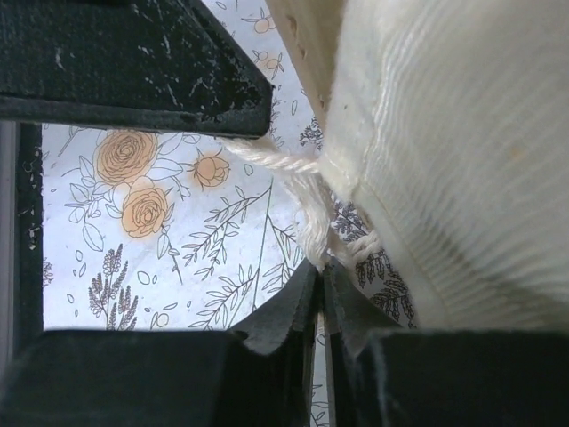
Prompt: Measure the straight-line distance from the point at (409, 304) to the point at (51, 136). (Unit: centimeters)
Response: 22.7 cm

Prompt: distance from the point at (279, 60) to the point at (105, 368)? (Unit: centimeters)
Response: 19.9 cm

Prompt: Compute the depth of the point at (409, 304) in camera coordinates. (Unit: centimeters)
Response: 14.3 cm

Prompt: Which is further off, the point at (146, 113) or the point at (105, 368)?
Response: the point at (146, 113)

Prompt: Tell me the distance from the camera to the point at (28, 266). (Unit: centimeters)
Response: 23.6 cm

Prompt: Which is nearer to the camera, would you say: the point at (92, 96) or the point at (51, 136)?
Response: the point at (92, 96)

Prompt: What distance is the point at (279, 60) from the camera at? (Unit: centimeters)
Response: 20.7 cm

